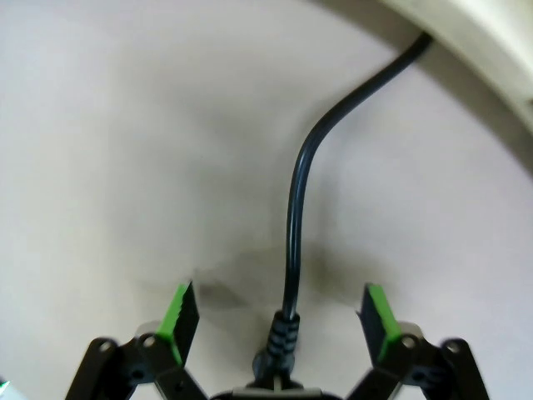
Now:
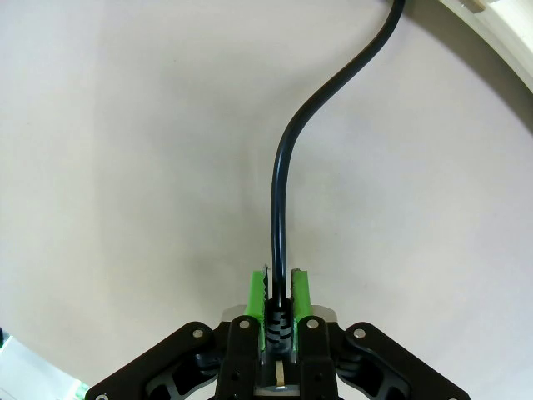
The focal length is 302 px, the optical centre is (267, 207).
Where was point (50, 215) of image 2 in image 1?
[60, 300]
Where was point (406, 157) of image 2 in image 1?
[448, 266]
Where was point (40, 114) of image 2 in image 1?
[43, 193]
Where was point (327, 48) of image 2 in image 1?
[381, 150]
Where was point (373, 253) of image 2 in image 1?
hidden
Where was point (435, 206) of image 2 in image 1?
[468, 308]
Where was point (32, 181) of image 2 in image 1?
[38, 262]
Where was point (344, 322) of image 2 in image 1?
out of view
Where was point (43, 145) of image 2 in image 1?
[48, 228]
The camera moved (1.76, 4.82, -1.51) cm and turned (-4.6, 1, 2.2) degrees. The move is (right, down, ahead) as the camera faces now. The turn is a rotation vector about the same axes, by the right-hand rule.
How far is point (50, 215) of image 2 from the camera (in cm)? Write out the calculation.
Same point in image 1: (60, 300)
Lens distortion: too large to triangulate
Depth by eye ≈ 17.7 cm
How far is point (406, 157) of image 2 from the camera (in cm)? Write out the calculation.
Same point in image 1: (448, 266)
Lens distortion: too large to triangulate
Depth by eye ≈ 17.0 cm
